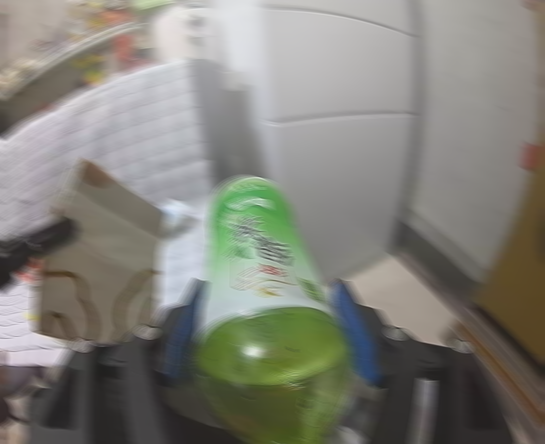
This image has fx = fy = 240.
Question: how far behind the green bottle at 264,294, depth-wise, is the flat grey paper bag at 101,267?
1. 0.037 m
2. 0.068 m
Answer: 2.

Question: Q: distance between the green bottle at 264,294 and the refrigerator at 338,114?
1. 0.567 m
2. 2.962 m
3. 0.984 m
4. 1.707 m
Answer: 1.

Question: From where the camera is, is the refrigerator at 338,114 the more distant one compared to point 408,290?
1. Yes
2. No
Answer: 2.

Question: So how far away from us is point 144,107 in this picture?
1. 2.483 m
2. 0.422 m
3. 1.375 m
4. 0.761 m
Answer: 2.

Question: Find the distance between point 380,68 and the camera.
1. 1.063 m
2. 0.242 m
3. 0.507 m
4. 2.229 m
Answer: 3.

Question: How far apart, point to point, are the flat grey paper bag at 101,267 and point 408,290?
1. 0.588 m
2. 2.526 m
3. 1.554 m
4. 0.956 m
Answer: 4.

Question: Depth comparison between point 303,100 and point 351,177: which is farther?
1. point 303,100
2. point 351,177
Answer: 2.

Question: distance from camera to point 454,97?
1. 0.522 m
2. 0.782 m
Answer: 1.

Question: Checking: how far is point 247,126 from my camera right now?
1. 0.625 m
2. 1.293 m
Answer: 1.

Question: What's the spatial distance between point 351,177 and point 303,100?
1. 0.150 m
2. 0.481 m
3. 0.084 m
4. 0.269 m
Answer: 4.

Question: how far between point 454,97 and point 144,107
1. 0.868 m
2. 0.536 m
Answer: 1.

